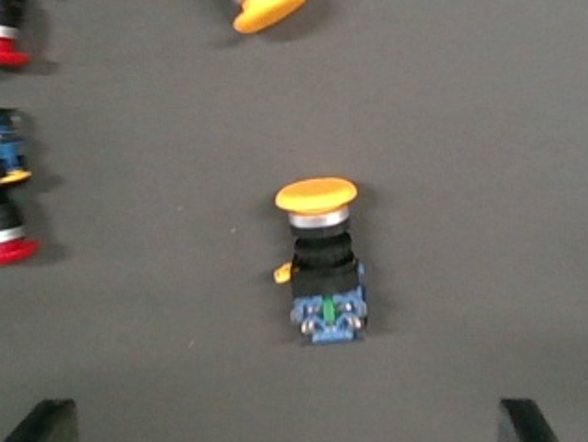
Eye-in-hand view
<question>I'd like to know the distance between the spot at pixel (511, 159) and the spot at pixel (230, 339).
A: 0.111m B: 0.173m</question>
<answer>B: 0.173m</answer>
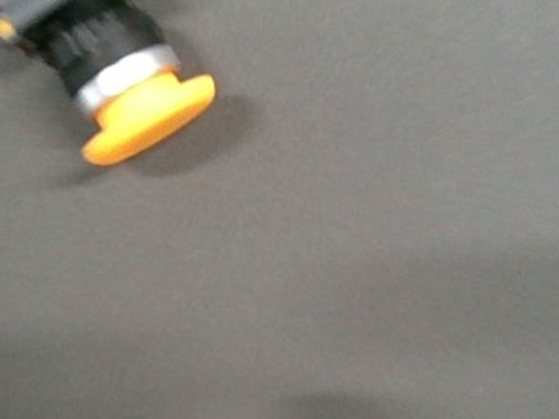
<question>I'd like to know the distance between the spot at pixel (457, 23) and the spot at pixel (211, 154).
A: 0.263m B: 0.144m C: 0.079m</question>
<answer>C: 0.079m</answer>
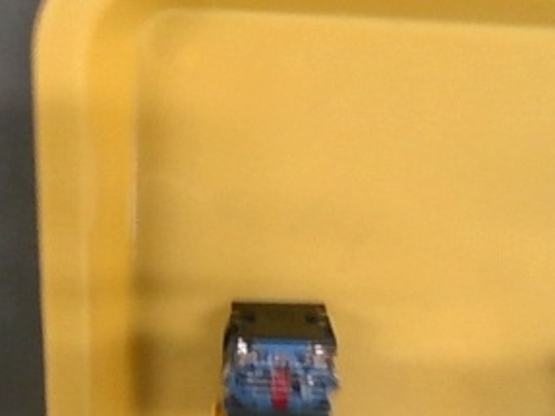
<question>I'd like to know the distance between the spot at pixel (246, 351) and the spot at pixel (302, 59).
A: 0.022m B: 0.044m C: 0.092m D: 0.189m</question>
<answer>C: 0.092m</answer>
